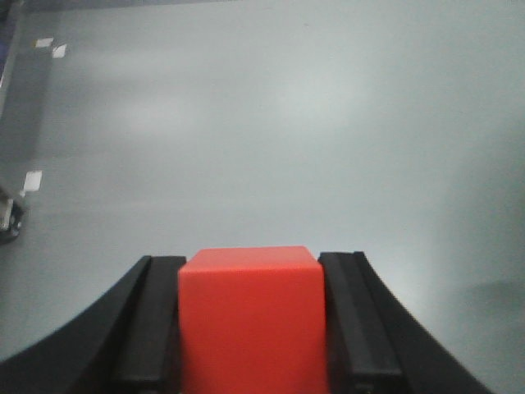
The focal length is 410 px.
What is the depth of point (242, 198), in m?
1.267
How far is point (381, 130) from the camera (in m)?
1.414
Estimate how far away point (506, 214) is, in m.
1.259
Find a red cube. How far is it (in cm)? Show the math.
Location: (252, 301)
Endpoints: (180, 323), (324, 319)
Size in pixels = sqrt((324 - 180)^2 + (323 - 319)^2) = 144 px
Physical size: about 3.2 cm
Distance = focal length * physical size / size in pixels = 410 * 3.2 / 144 = 9.1 cm
